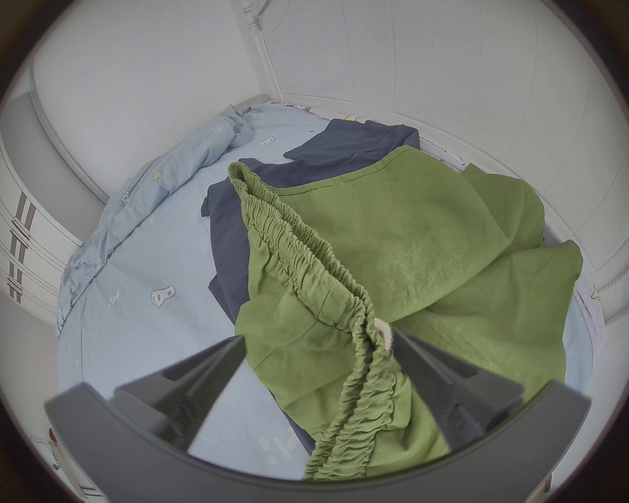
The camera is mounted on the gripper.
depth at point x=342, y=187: 8 in
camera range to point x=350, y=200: 8 in
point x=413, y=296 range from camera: 4 in
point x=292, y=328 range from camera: 4 in
